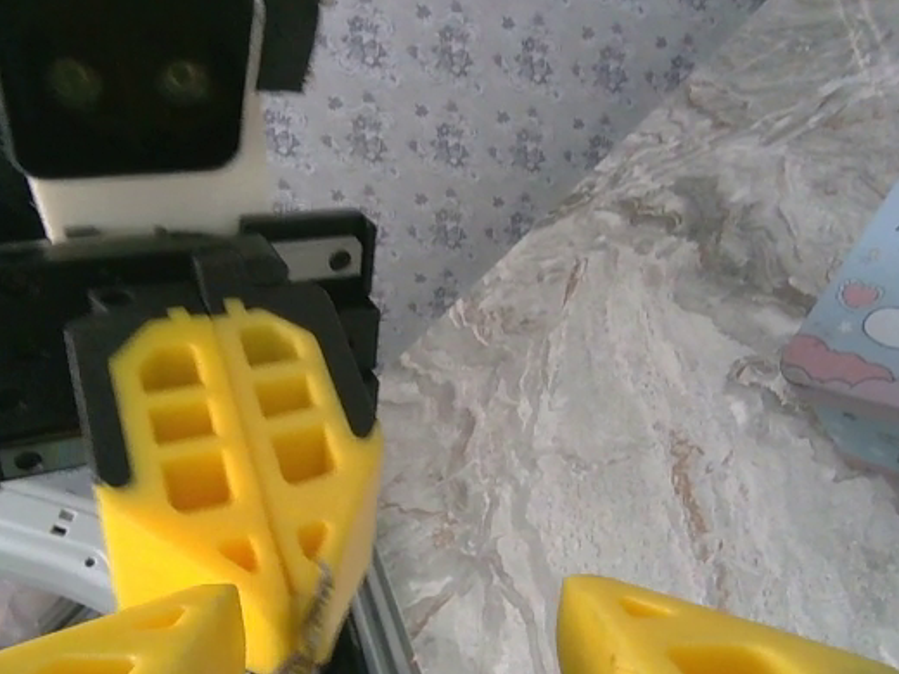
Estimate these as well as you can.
From the fingertips, how far forward (along the gripper axis) is the cartoon lid @ [875, 358]? (in centimeters)
Answer:
~17.7 cm
How far left/right must the TCP travel to sit in line with the cartoon lid @ [875, 358]? (in centimeters)
Answer:
Right 19.6 cm
